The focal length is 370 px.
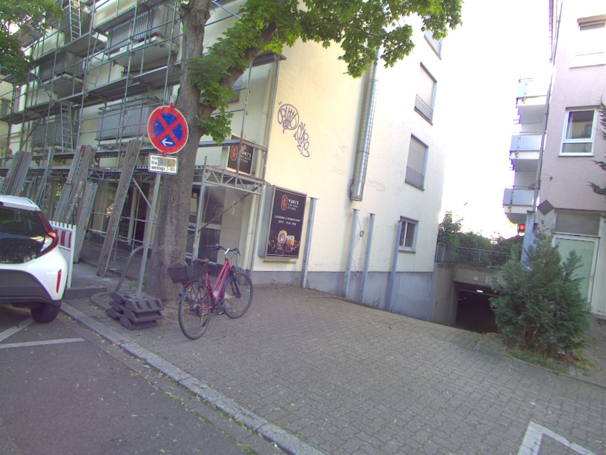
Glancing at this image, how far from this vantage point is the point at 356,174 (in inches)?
446

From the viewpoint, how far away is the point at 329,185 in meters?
10.6

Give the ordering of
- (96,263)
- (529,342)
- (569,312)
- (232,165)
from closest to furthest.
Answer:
(569,312), (529,342), (232,165), (96,263)

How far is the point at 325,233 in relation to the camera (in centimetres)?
1072

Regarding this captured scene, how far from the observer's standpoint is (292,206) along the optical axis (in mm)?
9068

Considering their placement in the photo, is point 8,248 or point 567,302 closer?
point 8,248

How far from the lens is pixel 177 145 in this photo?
509 centimetres

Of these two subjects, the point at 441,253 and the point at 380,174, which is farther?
the point at 441,253

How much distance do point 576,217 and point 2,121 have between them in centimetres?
2610

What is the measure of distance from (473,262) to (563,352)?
16.5 meters

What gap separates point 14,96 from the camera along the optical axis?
17730mm

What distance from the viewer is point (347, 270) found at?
1146 cm

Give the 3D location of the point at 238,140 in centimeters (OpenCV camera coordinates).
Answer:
(-142, -184, 831)

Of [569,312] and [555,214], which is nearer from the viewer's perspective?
[569,312]

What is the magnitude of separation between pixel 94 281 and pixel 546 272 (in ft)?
27.0

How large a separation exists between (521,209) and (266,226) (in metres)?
16.0

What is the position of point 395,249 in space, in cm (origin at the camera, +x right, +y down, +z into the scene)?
(351, 80, 1410)

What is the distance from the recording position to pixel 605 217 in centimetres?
1097

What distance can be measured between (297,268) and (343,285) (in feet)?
8.11

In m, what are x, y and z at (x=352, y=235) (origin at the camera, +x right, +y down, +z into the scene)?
(1.51, 0.24, 11.46)

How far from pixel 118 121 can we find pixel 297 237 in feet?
22.9

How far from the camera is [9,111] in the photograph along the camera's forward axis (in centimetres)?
2201

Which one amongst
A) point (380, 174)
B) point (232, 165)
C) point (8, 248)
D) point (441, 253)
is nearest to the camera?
point (8, 248)
